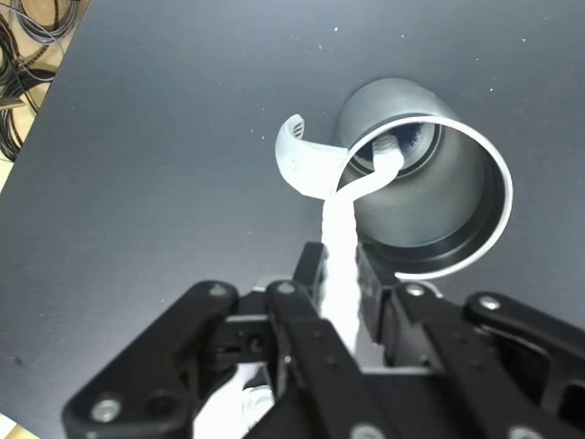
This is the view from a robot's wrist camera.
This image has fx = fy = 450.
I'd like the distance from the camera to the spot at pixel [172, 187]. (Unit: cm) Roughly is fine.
around 48 cm
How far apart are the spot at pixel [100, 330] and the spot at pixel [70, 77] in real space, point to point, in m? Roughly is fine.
around 0.31 m
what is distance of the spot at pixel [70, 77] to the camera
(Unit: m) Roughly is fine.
around 0.45 m
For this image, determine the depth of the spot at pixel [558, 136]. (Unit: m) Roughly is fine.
around 0.44 m
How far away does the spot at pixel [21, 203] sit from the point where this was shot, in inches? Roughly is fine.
around 20 in
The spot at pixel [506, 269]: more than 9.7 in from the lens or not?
yes
